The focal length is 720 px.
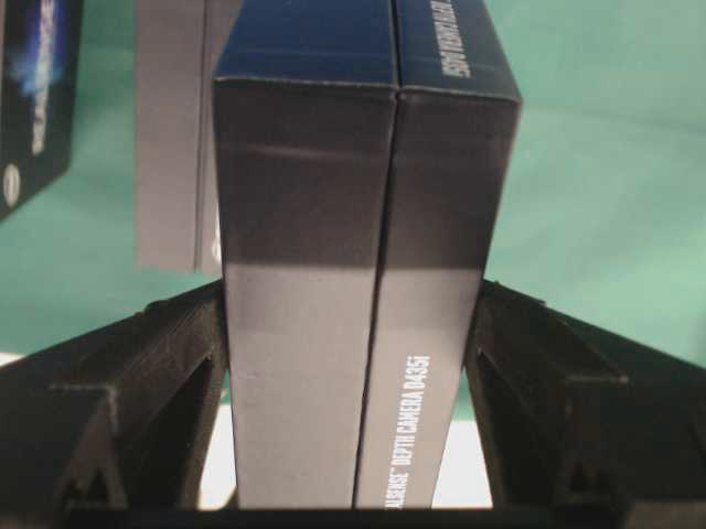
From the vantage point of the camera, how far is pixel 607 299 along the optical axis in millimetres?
476

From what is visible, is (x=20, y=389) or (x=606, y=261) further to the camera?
(x=606, y=261)

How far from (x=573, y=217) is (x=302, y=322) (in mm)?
351

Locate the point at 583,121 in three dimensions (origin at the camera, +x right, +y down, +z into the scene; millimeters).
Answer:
(139, -90, 427)

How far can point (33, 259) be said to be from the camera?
48.3cm

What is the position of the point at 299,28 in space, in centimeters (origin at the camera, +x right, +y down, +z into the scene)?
(-0.9, -4.2, 12.4)

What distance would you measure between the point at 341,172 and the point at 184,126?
239 mm

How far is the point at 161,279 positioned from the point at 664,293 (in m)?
0.335

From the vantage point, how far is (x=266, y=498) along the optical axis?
0.555 feet

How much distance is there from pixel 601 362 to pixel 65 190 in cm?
42.3

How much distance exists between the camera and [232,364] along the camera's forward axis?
147 mm

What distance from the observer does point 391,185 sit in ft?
0.397

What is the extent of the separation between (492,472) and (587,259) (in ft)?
1.199

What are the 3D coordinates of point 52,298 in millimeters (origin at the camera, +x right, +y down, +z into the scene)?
(-206, 17, 498)

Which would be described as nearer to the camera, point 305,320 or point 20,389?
point 20,389

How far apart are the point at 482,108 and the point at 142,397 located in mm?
68

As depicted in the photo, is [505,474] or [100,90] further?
[100,90]

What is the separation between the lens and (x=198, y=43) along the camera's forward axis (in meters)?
0.323

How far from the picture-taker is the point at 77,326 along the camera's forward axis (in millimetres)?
506

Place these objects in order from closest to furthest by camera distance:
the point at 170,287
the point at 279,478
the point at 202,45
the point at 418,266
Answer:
the point at 418,266, the point at 279,478, the point at 202,45, the point at 170,287

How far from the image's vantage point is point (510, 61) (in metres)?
0.414

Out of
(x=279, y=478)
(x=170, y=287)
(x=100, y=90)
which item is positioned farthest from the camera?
(x=170, y=287)

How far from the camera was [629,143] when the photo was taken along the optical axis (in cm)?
43.1
